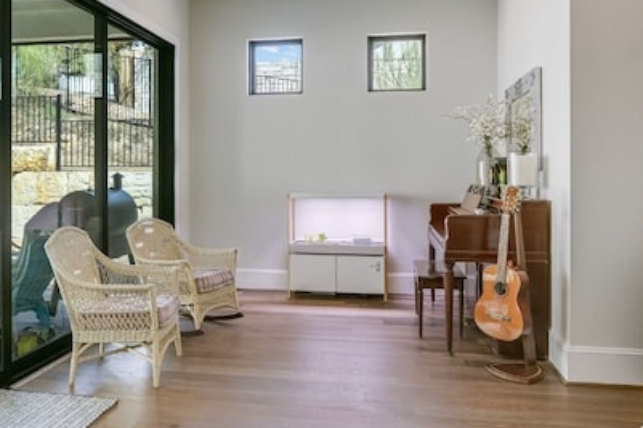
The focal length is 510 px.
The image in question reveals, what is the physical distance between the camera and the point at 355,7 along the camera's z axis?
5.18 meters

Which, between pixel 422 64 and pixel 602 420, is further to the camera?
pixel 422 64

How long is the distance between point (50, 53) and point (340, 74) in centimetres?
286

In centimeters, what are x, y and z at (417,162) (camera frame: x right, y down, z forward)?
(98, -54, 524)

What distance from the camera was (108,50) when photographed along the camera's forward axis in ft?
12.8

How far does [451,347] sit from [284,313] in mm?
1594

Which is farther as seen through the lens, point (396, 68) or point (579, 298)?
point (396, 68)

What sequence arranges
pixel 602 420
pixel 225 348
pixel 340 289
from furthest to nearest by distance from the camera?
1. pixel 340 289
2. pixel 225 348
3. pixel 602 420

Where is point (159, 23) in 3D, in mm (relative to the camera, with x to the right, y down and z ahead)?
(-1535, -1807, 4644)

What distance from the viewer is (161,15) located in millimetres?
4679

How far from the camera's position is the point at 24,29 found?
9.92 feet

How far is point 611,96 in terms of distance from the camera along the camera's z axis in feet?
9.79

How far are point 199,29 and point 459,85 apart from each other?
2.83m

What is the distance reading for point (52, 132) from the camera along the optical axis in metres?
3.32

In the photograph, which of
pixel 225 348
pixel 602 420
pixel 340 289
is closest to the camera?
pixel 602 420

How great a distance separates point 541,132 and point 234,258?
103 inches

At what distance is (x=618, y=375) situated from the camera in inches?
123

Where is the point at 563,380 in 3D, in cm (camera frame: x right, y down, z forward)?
(143, 98, 318)

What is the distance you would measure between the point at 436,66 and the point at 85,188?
351 cm

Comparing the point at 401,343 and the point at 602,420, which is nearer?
the point at 602,420

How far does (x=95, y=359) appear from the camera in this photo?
3.42m

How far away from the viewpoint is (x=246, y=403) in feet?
9.38

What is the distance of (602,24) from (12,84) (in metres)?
3.47
